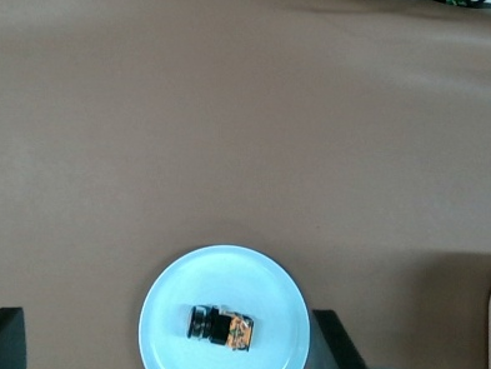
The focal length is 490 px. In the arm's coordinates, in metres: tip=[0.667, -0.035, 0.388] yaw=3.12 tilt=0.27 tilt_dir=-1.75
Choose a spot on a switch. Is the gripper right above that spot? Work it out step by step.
Switch: pixel (224, 328)
Spot straight below the gripper: (175, 269)
Gap right in the picture ≈ 0.050 m
Gap up in the picture ≈ -0.062 m
Picture right, in the arm's axes = (cos(yaw), sin(yaw)) = (cos(3.12), sin(3.12)) = (-1.000, 0.022)
Picture up, in the arm's axes = (-sin(yaw), cos(yaw)) = (-0.022, -1.000)
Move = gap right × picture right + gap up × picture up = 0.050 × (-1.000, 0.022) + (-0.062) × (-0.022, -1.000) = (-0.049, 0.063) m
Goal = tip + move = (0.667, -0.035) + (-0.049, 0.063) = (0.618, 0.028) m
Length of the move = √((-0.049)² + 0.063²) = 0.080 m
Lined up (within 0.02 m)? 0.080 ≥ 0.02, so no
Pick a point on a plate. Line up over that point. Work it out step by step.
Plate: pixel (169, 360)
Spot straight below the gripper: (175, 269)
Gap right in the picture ≈ -0.009 m
Gap up in the picture ≈ -0.099 m
Picture right, in the arm's axes = (cos(yaw), sin(yaw)) = (cos(3.12), sin(3.12)) = (-1.000, 0.022)
Picture up, in the arm's axes = (-sin(yaw), cos(yaw)) = (-0.022, -1.000)
Move = gap right × picture right + gap up × picture up = -0.009 × (-1.000, 0.022) + (-0.099) × (-0.022, -1.000) = (0.011, 0.099) m
Goal = tip + move = (0.667, -0.035) + (0.011, 0.099) = (0.678, 0.064) m
Length of the move = √(0.011² + 0.099²) = 0.100 m
Lined up before the move (within 0.02 m)? 0.100 ≥ 0.02, so no
